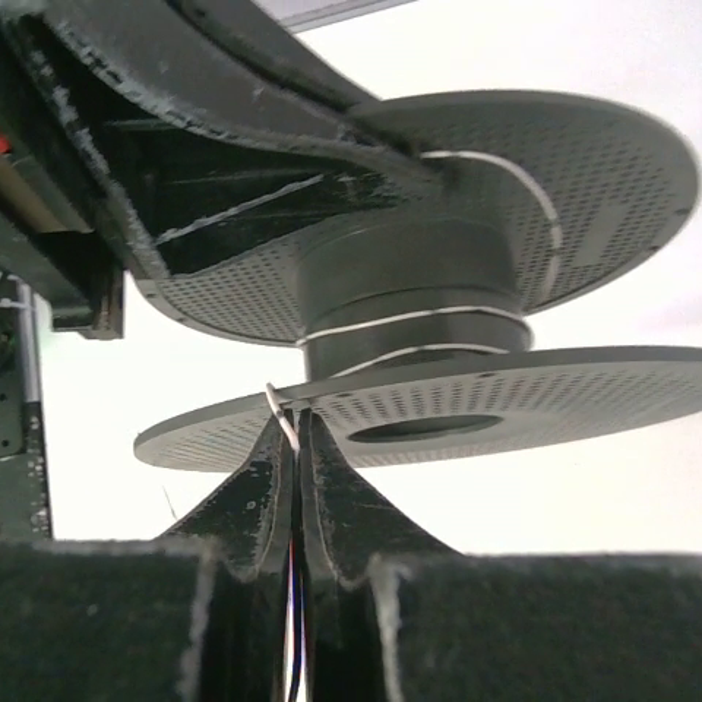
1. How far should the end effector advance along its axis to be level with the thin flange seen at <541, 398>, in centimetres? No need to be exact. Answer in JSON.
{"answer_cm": 2}
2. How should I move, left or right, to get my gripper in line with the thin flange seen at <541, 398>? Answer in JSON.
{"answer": "right"}
